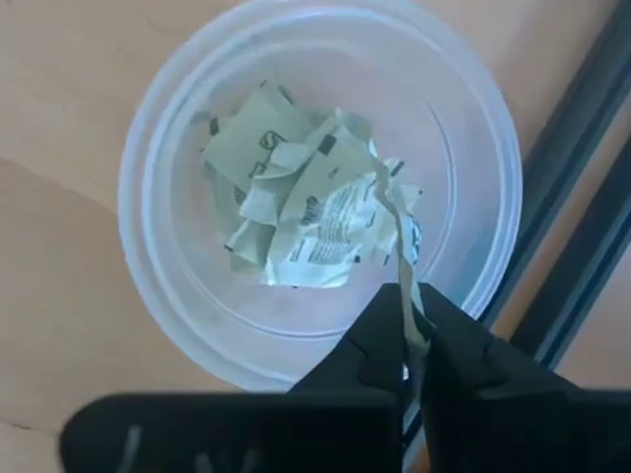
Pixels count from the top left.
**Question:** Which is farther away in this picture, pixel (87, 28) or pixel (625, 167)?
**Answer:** pixel (625, 167)

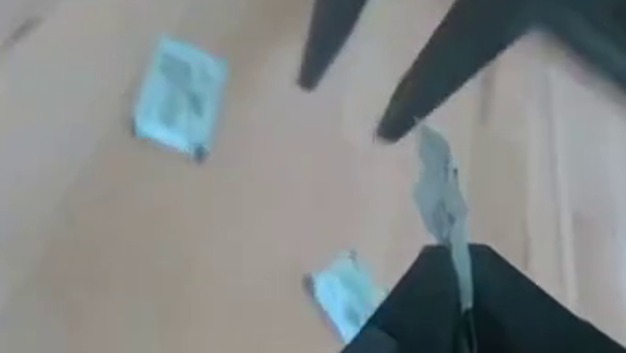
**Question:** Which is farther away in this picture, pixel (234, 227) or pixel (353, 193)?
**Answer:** pixel (353, 193)

